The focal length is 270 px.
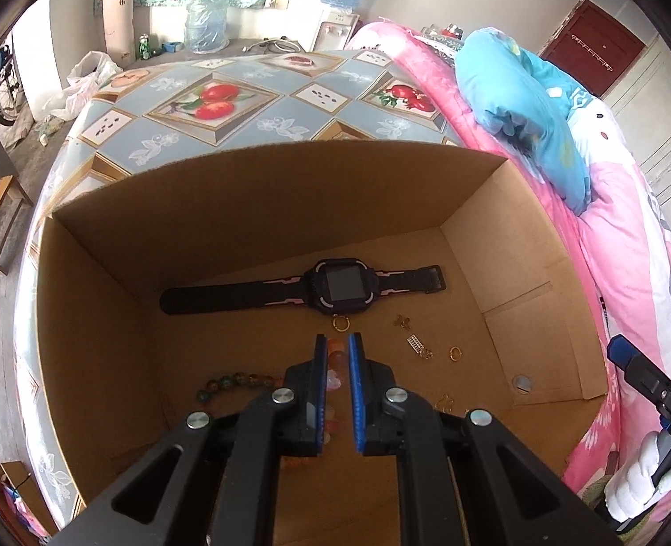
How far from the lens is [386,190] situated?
0.561 feet

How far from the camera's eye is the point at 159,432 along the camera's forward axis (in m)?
0.121

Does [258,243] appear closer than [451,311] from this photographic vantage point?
Yes

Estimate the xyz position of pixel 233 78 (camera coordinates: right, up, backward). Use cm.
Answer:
(-14.3, 27.5, -29.3)

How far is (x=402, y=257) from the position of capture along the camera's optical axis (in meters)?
0.240

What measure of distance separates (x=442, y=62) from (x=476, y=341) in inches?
22.67

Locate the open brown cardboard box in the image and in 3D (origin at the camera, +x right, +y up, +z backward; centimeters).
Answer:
(263,188), at (-3.6, 4.2, -12.7)

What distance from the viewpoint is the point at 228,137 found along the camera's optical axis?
24.6cm

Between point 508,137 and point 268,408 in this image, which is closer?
point 268,408

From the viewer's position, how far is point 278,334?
18.4 cm

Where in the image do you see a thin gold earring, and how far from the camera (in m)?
(444, 401), 0.199 m

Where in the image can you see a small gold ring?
(341, 323)

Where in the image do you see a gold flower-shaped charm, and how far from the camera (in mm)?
[402, 321], 215 mm

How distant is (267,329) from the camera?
0.183 meters

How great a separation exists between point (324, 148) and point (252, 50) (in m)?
1.740

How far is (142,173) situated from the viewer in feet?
0.275

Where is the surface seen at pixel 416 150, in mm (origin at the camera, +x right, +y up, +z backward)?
(47, 71, -143)

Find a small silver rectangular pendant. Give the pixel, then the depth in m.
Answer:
(416, 346), 0.209 m

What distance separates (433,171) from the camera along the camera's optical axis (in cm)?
16.7

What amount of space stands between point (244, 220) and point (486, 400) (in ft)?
0.836

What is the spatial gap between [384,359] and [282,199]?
13.7 centimetres

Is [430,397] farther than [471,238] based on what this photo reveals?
No
